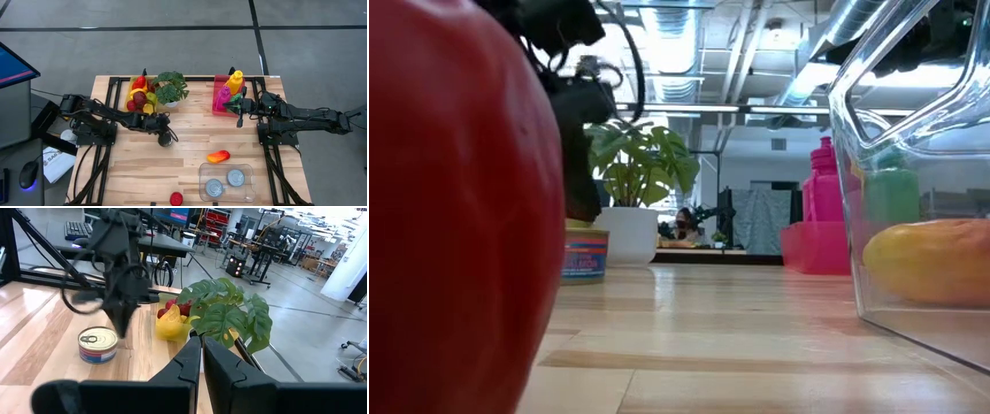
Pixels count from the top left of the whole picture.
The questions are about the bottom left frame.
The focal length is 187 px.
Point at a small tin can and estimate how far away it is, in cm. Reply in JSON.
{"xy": [98, 345], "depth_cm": 40.0}
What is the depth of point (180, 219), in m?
0.955
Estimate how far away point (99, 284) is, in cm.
70.7
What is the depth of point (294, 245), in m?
5.767
